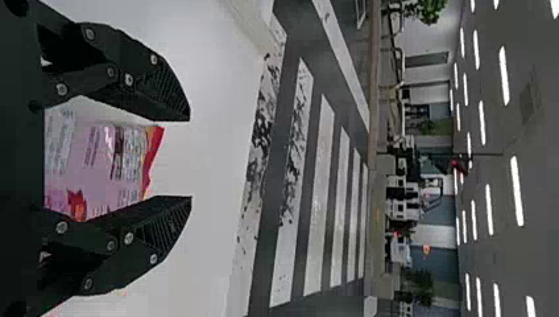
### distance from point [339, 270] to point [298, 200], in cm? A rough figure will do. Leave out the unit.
185

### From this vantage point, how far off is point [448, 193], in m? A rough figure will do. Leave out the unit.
12.20

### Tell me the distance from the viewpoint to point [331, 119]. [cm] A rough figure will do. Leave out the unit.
374

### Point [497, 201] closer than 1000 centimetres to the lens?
Yes.

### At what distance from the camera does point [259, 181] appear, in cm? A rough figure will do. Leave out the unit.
207

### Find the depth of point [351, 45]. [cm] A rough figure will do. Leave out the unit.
490

